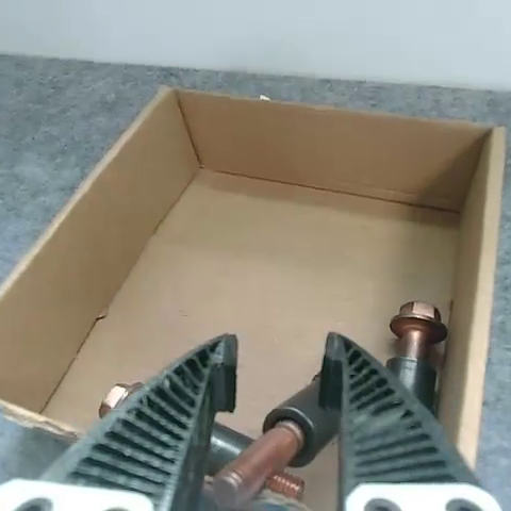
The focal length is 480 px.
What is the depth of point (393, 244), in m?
0.218
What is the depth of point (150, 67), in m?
0.342
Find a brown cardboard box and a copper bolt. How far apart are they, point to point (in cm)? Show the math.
Brown cardboard box: at (277, 224), depth ≈ 23.3 cm
Copper bolt: at (418, 327), depth ≈ 17.4 cm
Offset in the image plane ≈ 6.6 cm
Depth offset = 23.3 - 17.4 = 5.9 cm
Total distance = sqrt(offset in the image plane^2 + depth offset^2) = sqrt(6.6^2 + 5.9^2) = 8.9 cm
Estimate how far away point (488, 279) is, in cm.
14.4
